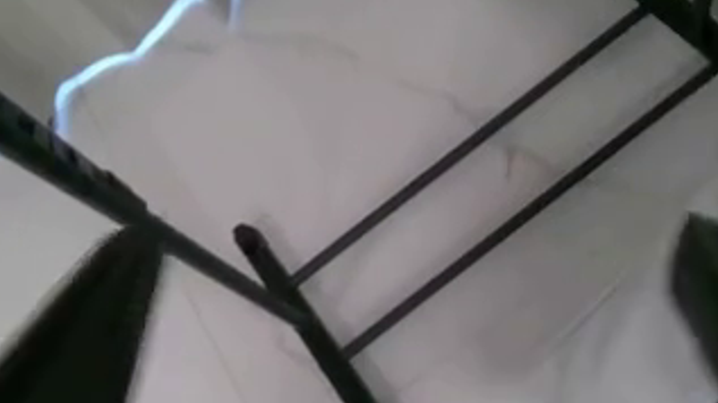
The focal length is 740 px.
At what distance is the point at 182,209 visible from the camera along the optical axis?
48.84 inches

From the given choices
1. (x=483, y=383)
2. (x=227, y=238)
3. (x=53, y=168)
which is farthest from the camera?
(x=227, y=238)

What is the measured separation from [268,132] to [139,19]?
1.129 ft

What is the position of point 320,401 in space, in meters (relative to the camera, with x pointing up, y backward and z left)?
(-0.292, -1.052, 0.055)

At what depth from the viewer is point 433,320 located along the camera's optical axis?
1.055 m

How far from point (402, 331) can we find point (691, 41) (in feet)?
1.976

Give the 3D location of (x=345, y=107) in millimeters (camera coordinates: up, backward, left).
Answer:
(153, -1237, 22)

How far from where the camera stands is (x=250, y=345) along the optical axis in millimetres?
1113

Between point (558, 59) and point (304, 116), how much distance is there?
417mm

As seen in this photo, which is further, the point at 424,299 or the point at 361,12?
the point at 361,12

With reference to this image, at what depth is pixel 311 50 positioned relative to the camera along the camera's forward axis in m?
1.301

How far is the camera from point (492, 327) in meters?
1.029

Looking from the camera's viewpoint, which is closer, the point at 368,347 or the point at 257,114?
the point at 368,347

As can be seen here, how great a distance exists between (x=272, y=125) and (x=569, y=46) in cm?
49.5

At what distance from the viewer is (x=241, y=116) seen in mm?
1285

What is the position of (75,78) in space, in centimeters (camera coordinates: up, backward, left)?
(22.8, -138.9, 52.6)

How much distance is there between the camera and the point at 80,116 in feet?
4.530

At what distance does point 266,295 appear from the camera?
3.031ft

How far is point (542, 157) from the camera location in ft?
3.634

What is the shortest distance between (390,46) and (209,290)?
1.655 feet

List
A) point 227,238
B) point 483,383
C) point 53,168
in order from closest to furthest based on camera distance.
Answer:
point 53,168 → point 483,383 → point 227,238

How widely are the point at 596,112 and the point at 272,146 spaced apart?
51.7cm

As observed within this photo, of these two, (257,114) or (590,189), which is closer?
(590,189)
